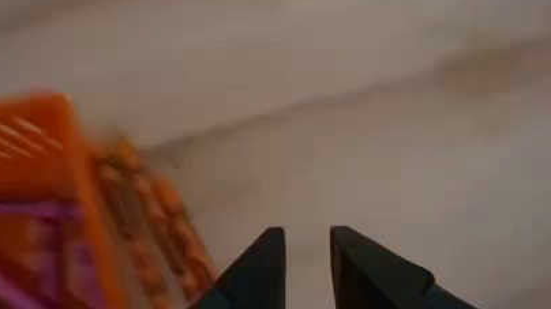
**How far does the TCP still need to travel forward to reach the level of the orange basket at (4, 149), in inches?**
Close to 2.7in.

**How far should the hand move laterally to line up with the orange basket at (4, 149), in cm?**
Something like 11.6cm left.

